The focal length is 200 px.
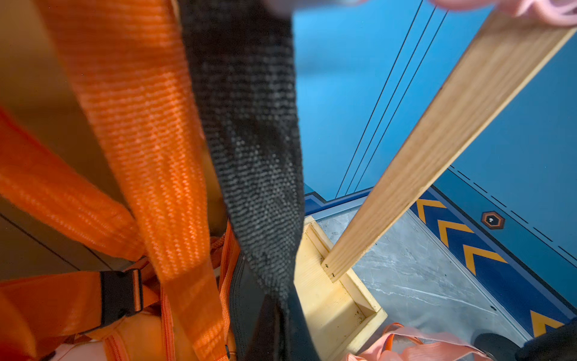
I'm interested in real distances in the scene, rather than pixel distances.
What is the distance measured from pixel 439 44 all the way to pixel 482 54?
29.6 centimetres

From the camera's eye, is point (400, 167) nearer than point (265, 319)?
No

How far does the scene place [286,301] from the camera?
0.076 meters

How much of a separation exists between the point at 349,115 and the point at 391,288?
0.380 meters

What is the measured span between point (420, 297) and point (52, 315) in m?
0.597

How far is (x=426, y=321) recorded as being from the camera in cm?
43.0

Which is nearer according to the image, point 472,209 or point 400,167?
point 400,167

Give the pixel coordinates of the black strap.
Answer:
(249,140)

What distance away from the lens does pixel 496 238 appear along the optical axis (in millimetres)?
505

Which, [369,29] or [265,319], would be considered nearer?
[265,319]

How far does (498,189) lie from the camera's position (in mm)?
486

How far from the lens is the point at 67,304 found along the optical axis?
0.136 metres

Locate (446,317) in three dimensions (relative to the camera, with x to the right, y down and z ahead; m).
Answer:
(0.358, 0.287, 0.441)

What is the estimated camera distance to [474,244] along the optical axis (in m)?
0.550

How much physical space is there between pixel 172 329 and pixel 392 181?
30.9cm

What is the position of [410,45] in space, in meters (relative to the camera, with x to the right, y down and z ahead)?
(0.221, -0.213, 0.349)

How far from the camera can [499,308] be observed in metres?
0.477

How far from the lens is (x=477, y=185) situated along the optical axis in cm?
52.1
